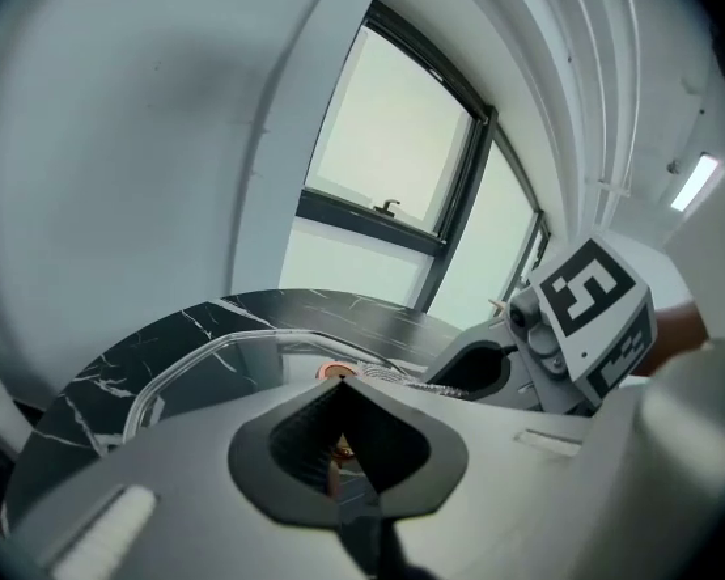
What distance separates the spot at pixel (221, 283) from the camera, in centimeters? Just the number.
32.5

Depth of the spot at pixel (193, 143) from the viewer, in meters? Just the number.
0.196

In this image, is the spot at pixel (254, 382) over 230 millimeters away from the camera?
No

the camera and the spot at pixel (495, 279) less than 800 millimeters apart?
No

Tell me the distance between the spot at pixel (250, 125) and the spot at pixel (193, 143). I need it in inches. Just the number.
3.9

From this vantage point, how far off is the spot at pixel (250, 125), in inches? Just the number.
9.1

